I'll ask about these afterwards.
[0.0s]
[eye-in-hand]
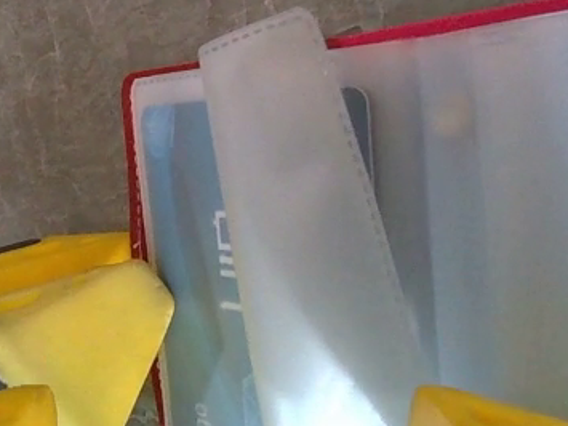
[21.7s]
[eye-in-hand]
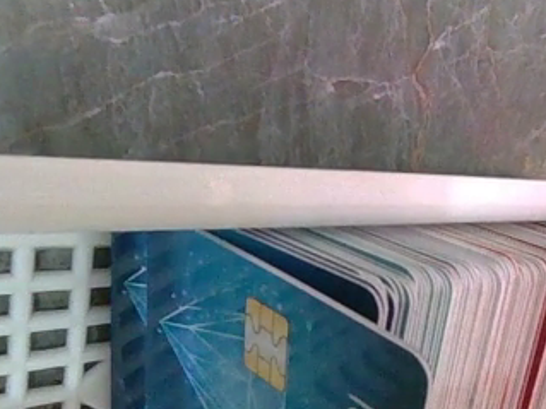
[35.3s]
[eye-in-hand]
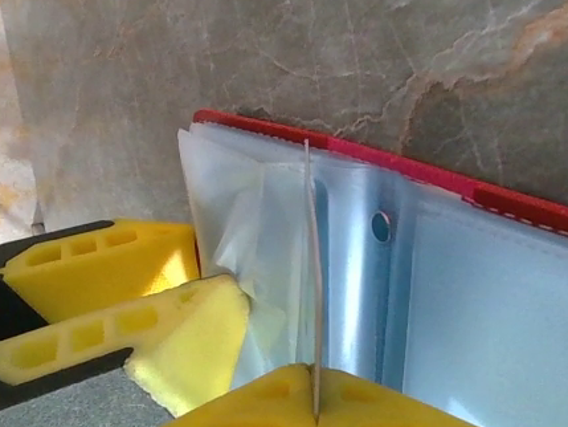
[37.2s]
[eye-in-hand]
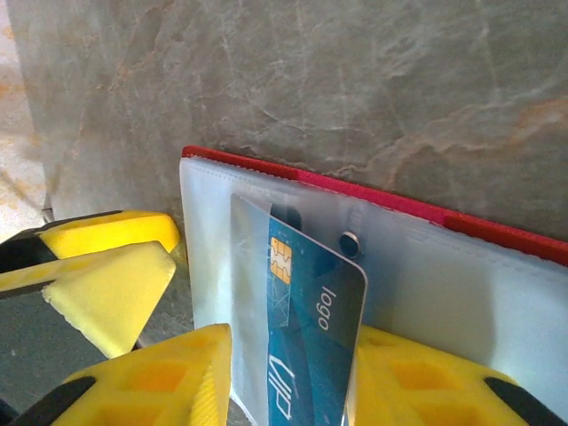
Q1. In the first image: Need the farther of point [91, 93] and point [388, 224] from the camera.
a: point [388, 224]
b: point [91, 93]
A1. b

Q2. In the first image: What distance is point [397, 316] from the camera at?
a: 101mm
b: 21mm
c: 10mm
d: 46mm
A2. a

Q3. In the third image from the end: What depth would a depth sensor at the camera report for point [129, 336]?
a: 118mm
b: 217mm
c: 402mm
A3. a

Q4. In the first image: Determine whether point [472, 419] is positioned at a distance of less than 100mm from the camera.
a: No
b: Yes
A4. b

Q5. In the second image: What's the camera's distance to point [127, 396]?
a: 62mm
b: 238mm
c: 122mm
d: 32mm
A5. c

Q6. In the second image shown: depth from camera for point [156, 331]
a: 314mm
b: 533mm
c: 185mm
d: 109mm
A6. d

